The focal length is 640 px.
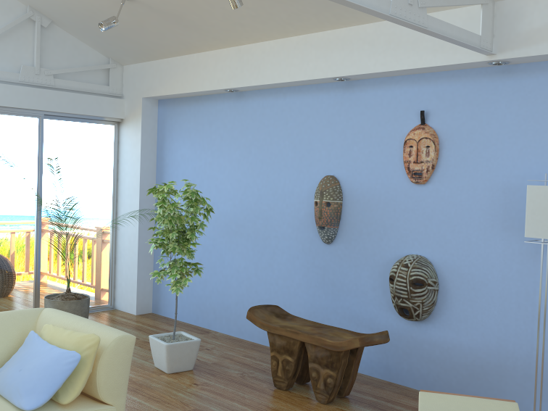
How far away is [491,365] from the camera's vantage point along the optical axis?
4.18 meters

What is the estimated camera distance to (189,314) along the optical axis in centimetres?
622

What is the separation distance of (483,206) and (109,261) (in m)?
4.01

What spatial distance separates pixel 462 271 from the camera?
4.31m

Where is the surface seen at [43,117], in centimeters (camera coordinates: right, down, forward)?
(-219, -83, 599)

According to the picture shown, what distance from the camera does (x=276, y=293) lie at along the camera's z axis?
5.44m

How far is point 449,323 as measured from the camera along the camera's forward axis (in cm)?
437

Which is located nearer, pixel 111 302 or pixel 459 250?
pixel 459 250

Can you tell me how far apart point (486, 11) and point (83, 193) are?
4.23 metres

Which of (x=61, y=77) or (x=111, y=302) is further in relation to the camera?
(x=111, y=302)

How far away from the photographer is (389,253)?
15.4 ft

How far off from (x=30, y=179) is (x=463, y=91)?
3.94m

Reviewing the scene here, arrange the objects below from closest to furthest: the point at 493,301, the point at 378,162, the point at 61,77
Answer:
1. the point at 493,301
2. the point at 378,162
3. the point at 61,77

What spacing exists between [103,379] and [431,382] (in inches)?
94.2

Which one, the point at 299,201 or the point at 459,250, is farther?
the point at 299,201

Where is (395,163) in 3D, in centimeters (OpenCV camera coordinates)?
(87, -30, 464)

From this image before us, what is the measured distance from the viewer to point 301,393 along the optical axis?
4.36 meters

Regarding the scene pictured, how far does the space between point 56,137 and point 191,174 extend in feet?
4.52

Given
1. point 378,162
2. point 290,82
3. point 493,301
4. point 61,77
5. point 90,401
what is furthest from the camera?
point 61,77

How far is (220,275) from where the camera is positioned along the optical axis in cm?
591

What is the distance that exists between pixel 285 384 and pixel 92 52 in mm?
3912

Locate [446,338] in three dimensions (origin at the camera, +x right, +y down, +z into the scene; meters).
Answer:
(1.16, 0.89, 4.39)

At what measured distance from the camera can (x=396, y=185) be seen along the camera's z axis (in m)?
4.64
